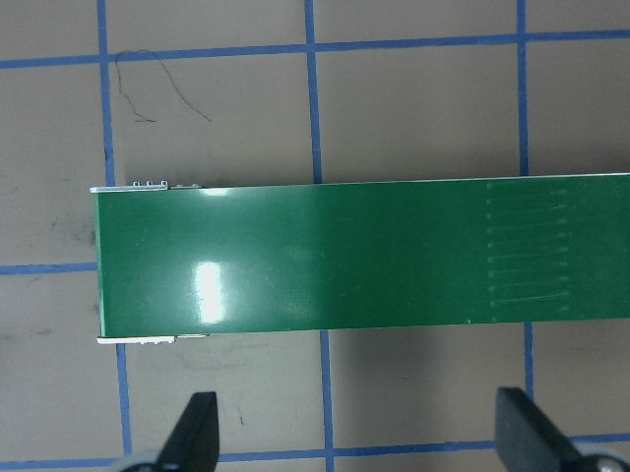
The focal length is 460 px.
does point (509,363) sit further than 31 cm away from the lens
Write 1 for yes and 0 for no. 1
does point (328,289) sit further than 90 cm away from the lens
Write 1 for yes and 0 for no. 0
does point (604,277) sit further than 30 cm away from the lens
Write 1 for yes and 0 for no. 1
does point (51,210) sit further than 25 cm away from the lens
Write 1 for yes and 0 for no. 1
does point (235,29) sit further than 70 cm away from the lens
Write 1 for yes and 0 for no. 0
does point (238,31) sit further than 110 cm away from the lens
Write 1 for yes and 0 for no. 0
